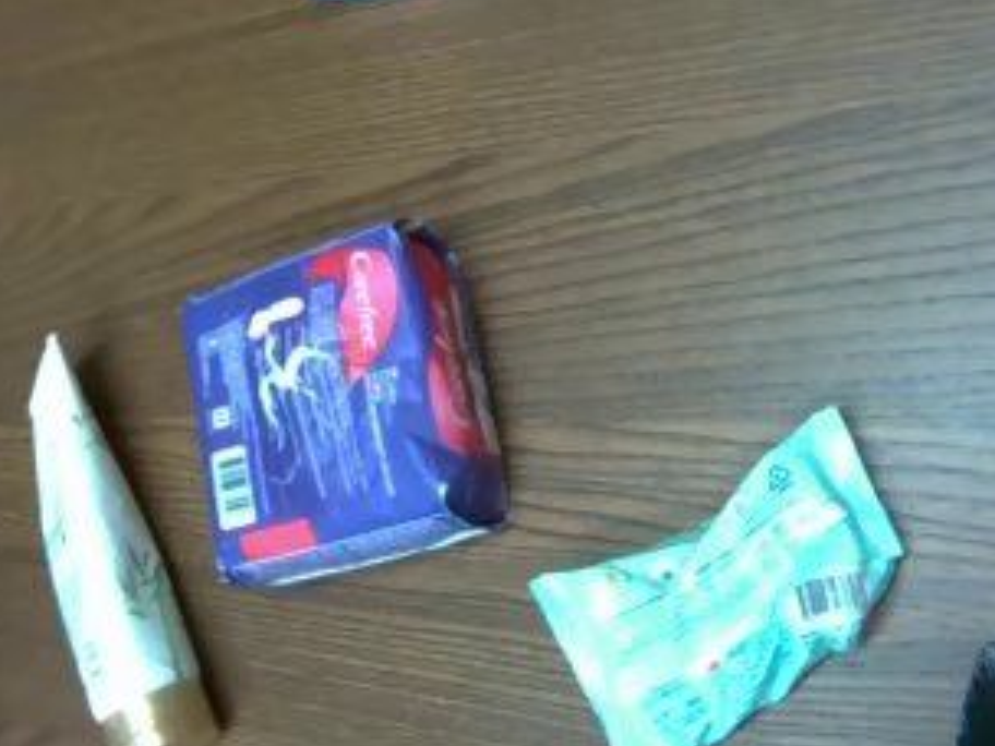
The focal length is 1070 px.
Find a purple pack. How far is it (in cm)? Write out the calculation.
Position in the image: (351, 443)
Endpoints: (307, 252), (369, 564)
Apparent span = sqrt((369 - 307)^2 + (564 - 252)^2) = 318 px
Real span ≈ 13.0 cm
Depth = focal length * real span / apparent span = 1070 * 13.0 / 318 = 43.7 cm
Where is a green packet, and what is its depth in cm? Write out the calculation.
Position in the image: (698, 623)
Endpoints: (588, 692), (886, 515)
Apparent span = sqrt((886 - 588)^2 + (692 - 515)^2) = 347 px
Real span ≈ 12.4 cm
Depth = focal length * real span / apparent span = 1070 * 12.4 / 347 = 38.2 cm
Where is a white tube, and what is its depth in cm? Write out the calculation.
Position in the image: (132, 652)
Endpoints: (49, 567), (149, 534)
Apparent span = sqrt((149 - 49)^2 + (567 - 534)^2) = 105 px
Real span ≈ 4.9 cm
Depth = focal length * real span / apparent span = 1070 * 4.9 / 105 = 49.9 cm
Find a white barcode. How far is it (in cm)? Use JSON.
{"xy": [227, 462], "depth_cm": 45.1}
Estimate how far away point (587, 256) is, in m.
0.45
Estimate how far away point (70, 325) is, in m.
0.59
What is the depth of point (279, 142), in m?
0.54
